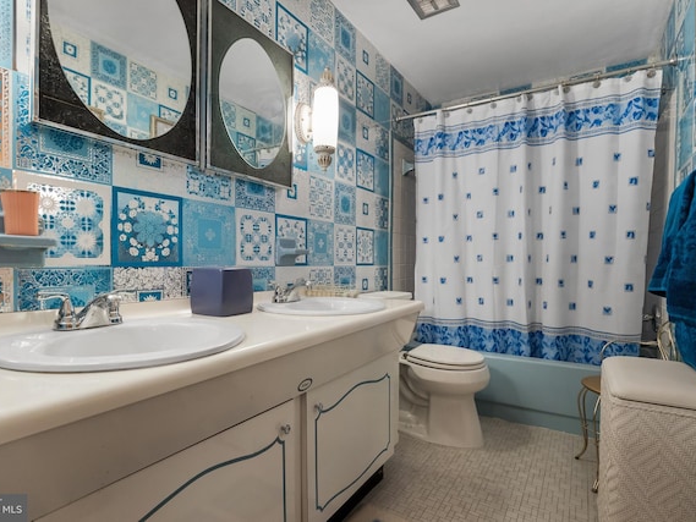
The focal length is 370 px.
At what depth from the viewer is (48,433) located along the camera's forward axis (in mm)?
462

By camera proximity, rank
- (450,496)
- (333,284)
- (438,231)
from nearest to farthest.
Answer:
(450,496)
(333,284)
(438,231)

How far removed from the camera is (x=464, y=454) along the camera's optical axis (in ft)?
6.09

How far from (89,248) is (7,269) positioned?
18cm

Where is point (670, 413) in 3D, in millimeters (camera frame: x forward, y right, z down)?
(946, 786, 373)

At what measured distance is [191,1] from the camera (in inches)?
47.6

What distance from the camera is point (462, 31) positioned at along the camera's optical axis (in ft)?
7.25

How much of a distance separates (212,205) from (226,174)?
139 millimetres

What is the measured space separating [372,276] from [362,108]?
40.5 inches

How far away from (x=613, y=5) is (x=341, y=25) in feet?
4.64

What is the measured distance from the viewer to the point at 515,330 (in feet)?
7.52

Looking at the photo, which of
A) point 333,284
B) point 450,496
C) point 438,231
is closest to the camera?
point 450,496

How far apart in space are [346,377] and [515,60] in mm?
2434

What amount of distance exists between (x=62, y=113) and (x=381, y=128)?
6.26 ft

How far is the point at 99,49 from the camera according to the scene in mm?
983

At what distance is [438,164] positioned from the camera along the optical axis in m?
2.51

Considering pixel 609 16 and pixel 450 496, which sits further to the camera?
pixel 609 16

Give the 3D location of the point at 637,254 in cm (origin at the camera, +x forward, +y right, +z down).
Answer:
(202, 151, -3)

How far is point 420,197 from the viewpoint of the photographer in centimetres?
259

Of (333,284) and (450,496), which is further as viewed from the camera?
(333,284)

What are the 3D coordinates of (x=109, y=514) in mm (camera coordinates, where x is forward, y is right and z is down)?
(570, -372, 395)

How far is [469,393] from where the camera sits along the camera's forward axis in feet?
6.25

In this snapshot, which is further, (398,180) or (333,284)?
(398,180)
